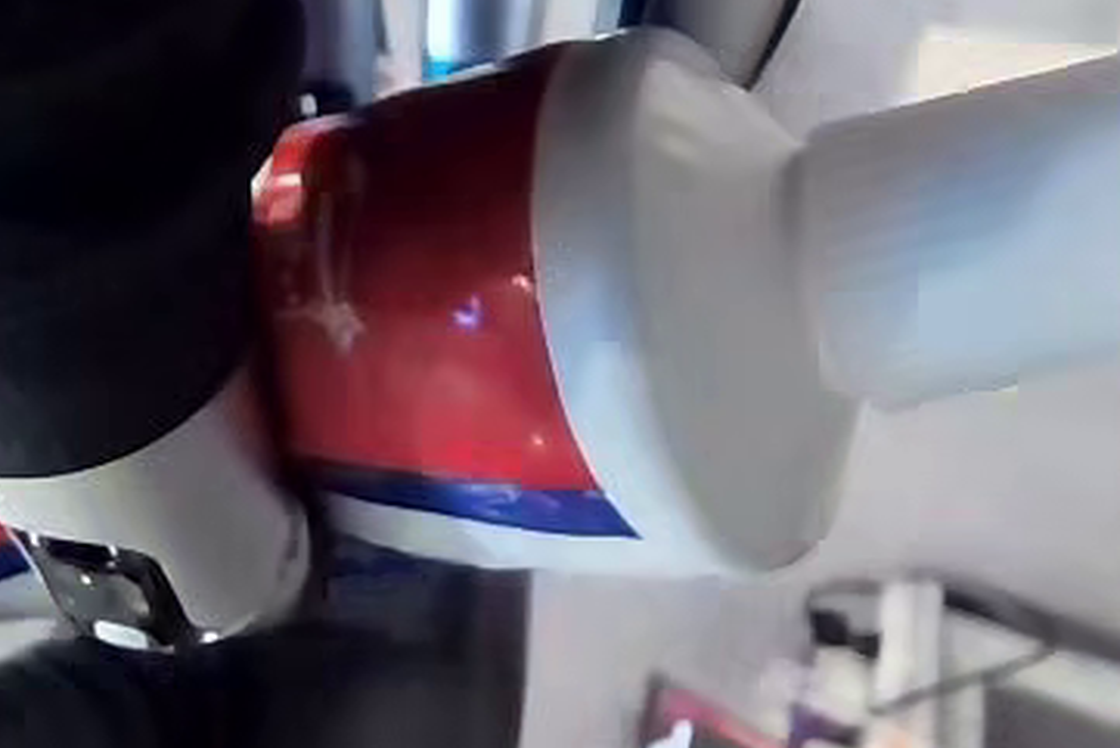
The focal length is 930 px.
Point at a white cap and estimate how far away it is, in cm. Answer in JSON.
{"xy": [1000, 234], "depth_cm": 7.7}
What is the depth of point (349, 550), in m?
0.107
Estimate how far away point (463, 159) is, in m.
0.084
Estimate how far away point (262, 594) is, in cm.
9.4
